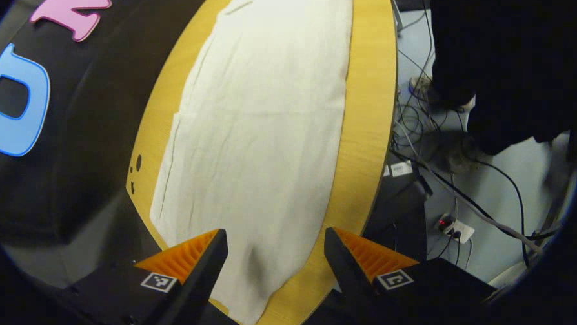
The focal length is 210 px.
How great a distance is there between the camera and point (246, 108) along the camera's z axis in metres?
0.258

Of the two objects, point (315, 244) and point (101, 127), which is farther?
point (101, 127)

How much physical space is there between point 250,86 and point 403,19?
1.612 metres

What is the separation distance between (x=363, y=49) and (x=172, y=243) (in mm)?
423

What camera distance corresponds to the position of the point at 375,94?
17.2cm

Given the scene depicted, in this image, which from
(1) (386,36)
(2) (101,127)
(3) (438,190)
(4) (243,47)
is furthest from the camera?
(3) (438,190)

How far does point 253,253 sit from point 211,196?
0.105m

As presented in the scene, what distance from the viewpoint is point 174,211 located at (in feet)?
0.991

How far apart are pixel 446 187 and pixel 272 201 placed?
3.681ft

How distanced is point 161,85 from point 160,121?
7.78 inches

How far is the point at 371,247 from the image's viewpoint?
4.40 inches

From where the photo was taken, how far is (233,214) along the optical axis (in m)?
0.233

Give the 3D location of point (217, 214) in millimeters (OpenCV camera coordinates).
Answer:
(-89, 77, 248)

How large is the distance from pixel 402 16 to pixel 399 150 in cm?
119.3

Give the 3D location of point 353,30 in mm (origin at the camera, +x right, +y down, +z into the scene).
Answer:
(82, -175, 190)

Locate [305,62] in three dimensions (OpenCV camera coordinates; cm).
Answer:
(2.2, -13.2, 21.7)

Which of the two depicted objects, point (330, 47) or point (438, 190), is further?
point (438, 190)

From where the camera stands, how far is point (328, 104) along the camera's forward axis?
0.640ft

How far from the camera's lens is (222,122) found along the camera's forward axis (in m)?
0.281

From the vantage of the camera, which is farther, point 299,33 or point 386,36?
point 299,33

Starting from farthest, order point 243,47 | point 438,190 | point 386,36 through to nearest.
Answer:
point 438,190
point 243,47
point 386,36

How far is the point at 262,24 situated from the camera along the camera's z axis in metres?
0.284

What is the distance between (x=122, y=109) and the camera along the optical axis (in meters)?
0.493
